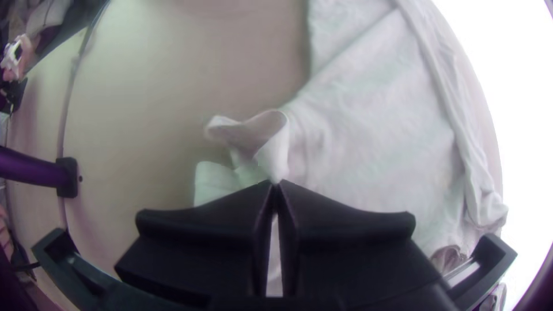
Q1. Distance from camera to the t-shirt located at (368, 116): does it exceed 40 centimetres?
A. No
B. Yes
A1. A. No

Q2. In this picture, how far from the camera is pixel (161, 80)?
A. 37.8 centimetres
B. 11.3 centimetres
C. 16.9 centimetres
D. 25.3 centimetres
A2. C. 16.9 centimetres

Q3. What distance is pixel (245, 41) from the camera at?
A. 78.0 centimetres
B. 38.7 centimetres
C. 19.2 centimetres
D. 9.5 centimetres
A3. C. 19.2 centimetres

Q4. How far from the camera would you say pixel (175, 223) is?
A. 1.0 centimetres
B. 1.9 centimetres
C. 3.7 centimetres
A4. C. 3.7 centimetres

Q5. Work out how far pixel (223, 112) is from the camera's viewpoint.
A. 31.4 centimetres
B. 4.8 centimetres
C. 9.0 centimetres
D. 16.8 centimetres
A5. D. 16.8 centimetres

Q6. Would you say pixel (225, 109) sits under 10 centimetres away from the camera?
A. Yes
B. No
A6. B. No

